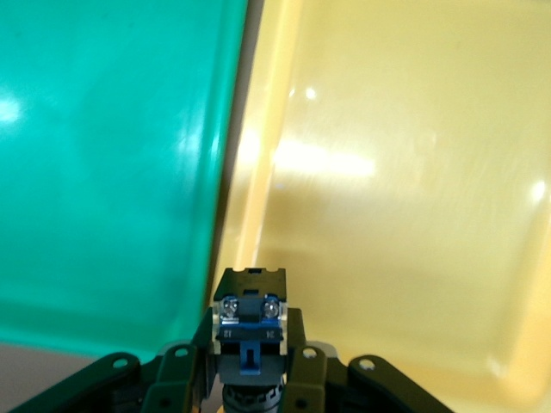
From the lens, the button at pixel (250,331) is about 121 mm away.
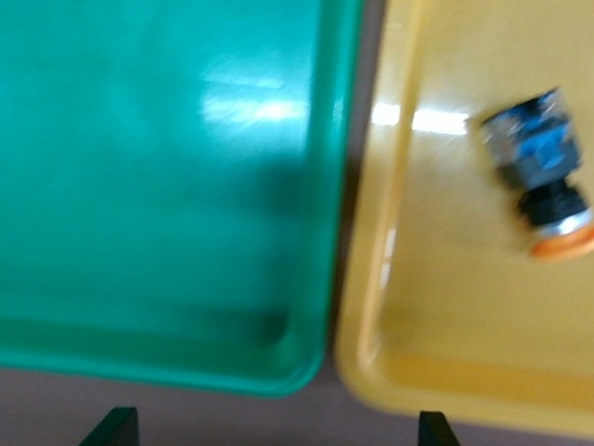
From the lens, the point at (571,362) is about 272 mm away.
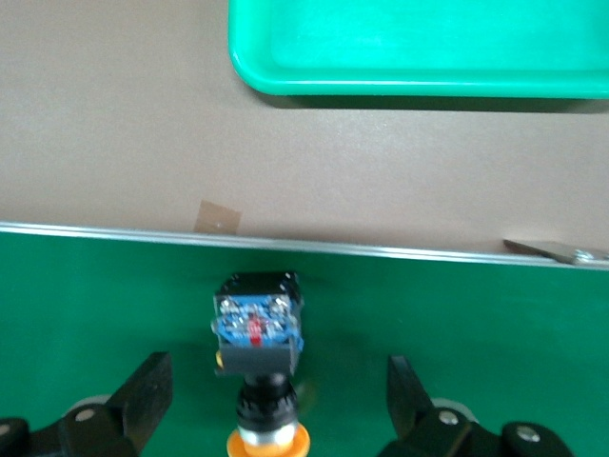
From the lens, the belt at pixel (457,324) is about 174 mm away.
